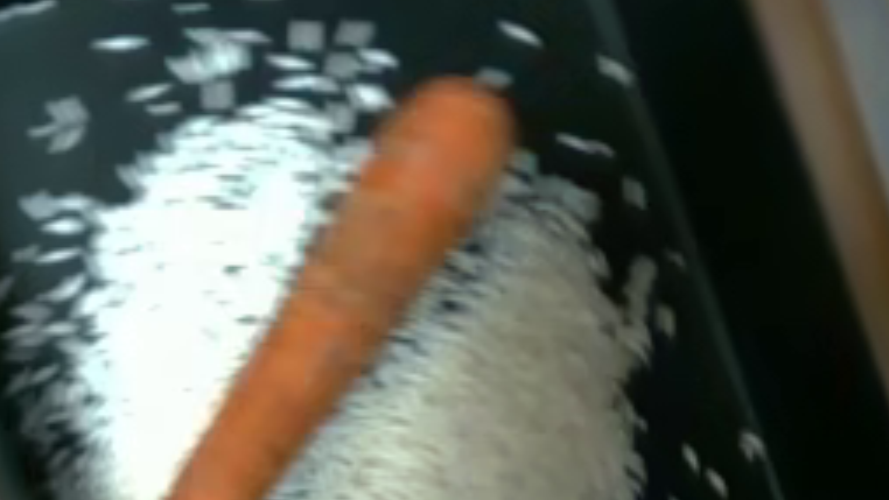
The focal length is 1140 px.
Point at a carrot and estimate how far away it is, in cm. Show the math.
Location: (425, 180)
Edges: (278, 317), (366, 368)
Apparent size = √((366 - 278)² + (368 - 317)²) = 102 px
Physical size ≈ 2.1 cm
Depth = focal length · physical size / apparent size = 1140 · 2.1 / 102 = 23.5 cm
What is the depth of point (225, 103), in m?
0.254
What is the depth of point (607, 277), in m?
0.279
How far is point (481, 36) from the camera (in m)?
0.271
